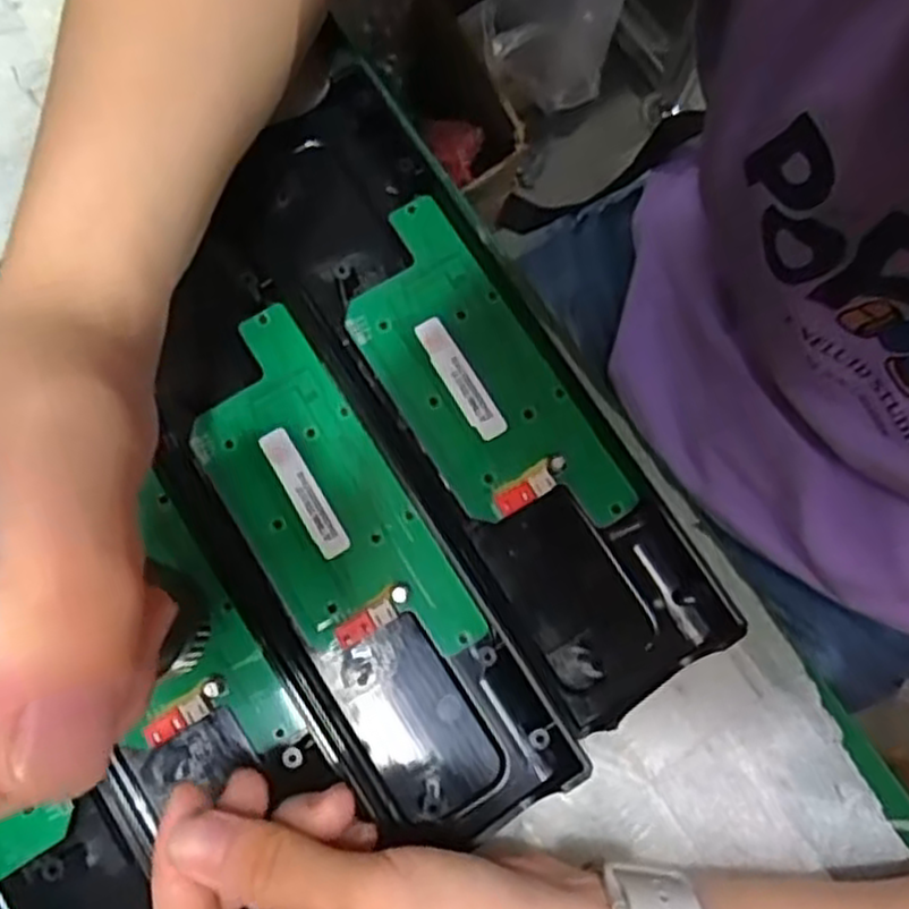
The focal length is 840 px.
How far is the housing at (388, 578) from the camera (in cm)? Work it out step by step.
Edge pixels: (209, 237), (538, 799)
Real span ~ 22.6 cm
Apparent span = sqrt((538 - 209)**2 + (799 - 237)**2) = 651 px
Depth = focal length * real span / apparent span = 840 * 22.6 / 651 = 29.2 cm
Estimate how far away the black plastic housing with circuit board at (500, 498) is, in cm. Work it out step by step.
Edge pixels: (270, 125), (661, 681)
Real span ~ 24.5 cm
Apparent span = sqrt((661 - 270)**2 + (681 - 125)**2) = 680 px
Depth = focal length * real span / apparent span = 840 * 24.5 / 680 = 30.3 cm
